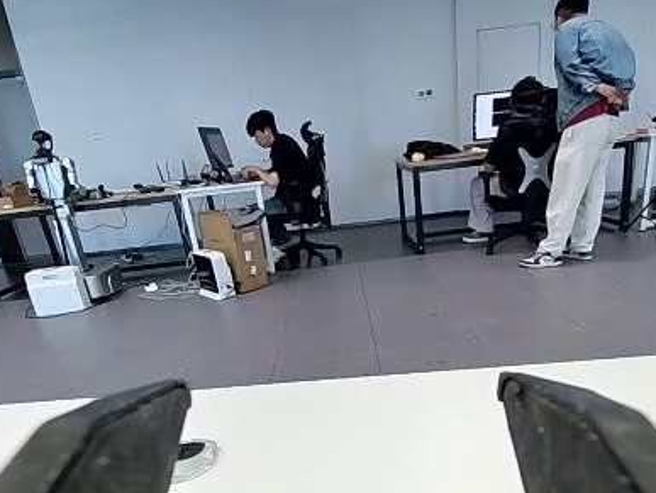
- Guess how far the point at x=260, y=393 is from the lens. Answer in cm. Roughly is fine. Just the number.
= 45
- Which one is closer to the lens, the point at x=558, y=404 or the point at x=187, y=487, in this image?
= point at x=558, y=404
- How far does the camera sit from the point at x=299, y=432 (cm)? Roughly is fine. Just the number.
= 38
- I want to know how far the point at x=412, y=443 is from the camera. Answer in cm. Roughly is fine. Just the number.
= 35
